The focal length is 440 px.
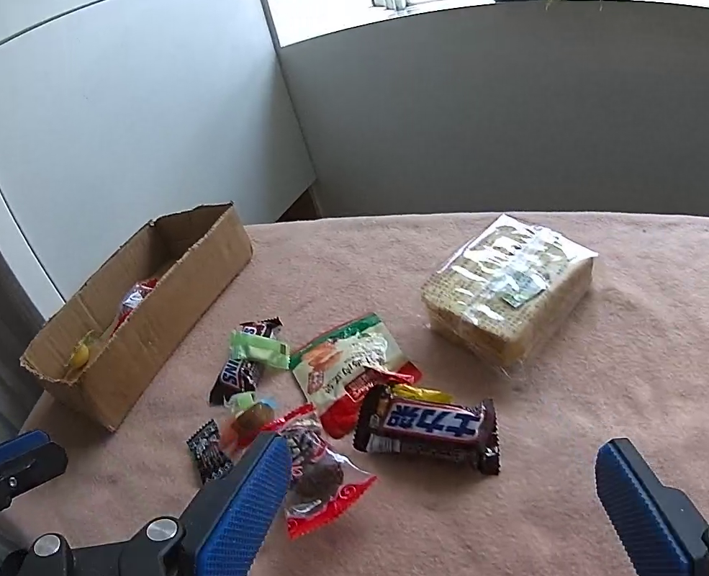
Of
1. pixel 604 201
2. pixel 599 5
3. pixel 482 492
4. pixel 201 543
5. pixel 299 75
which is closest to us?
pixel 201 543

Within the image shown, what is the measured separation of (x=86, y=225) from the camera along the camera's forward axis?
0.505 metres

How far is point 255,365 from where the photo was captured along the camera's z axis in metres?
0.319

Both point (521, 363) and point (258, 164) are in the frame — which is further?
point (258, 164)

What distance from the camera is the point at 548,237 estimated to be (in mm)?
290

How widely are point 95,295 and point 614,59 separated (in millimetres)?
826

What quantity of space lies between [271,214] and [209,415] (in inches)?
23.62

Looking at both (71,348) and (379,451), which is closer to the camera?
(379,451)

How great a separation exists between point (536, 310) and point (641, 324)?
0.079 m

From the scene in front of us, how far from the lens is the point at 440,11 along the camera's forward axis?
0.654m

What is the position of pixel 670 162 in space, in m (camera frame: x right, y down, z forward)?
(0.554, -0.243, 0.629)

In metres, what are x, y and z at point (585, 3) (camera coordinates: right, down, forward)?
(0.343, -0.477, 0.540)

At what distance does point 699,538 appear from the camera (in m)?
0.053

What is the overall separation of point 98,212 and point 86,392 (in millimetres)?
317

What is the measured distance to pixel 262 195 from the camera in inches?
32.54

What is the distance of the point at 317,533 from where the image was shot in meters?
0.210

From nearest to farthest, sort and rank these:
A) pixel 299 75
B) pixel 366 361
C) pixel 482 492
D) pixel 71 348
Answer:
pixel 482 492 < pixel 366 361 < pixel 71 348 < pixel 299 75

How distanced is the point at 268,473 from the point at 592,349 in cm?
22.7

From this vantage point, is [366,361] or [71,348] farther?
[71,348]

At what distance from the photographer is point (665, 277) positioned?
0.272 meters

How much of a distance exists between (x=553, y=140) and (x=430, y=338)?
591 millimetres

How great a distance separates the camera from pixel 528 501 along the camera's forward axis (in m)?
0.186

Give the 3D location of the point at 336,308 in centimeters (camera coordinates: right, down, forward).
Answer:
(-1.5, 1.6, 36.2)
